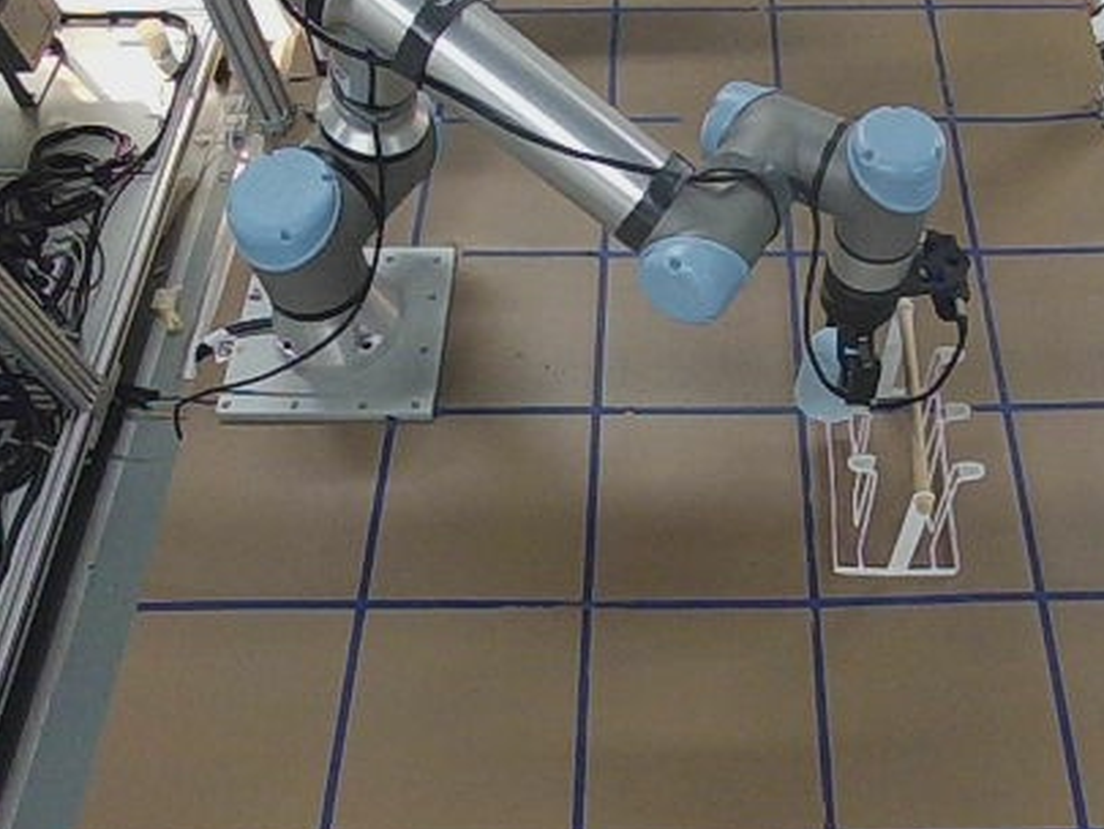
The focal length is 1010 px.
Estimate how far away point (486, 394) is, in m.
1.197
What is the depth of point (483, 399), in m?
1.193
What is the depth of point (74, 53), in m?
2.465
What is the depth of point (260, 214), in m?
1.022
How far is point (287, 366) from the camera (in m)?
1.181
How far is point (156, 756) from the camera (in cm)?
98.6
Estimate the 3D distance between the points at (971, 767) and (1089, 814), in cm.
11.3
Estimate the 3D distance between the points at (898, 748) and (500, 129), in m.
0.676
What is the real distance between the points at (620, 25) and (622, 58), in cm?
6.9
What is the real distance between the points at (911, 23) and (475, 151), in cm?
68.8
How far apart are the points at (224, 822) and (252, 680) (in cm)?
13.9
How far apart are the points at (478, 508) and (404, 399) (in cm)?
17.0
